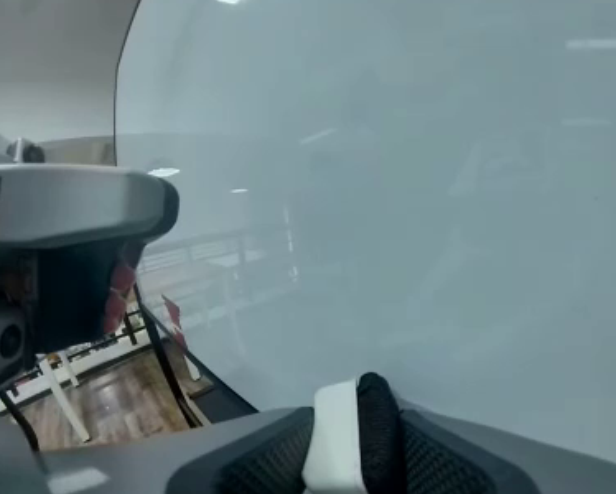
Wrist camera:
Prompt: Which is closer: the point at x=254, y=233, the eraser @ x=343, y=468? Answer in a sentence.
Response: The nearer one is the eraser @ x=343, y=468.

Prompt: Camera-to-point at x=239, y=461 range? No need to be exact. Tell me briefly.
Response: Around 6 cm.

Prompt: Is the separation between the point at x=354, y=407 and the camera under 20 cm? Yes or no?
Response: Yes

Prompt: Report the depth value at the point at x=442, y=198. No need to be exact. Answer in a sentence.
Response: Its depth is about 9 cm.

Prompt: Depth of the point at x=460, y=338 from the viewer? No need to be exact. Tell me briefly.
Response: Around 9 cm.

